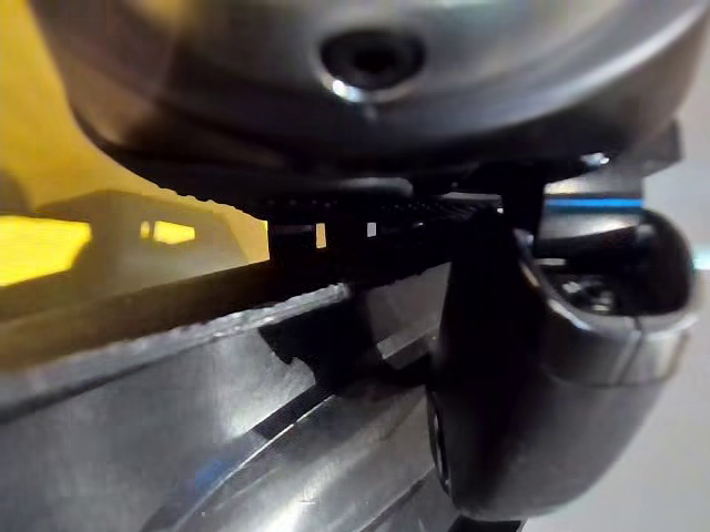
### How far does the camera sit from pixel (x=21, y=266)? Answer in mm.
121 millimeters

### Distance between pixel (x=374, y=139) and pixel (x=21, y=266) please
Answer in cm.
15.0 centimeters

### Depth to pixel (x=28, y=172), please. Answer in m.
0.119 meters

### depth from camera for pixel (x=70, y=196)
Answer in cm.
12.8 centimeters

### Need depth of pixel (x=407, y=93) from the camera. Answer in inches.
1.7 inches

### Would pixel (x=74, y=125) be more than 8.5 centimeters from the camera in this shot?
yes

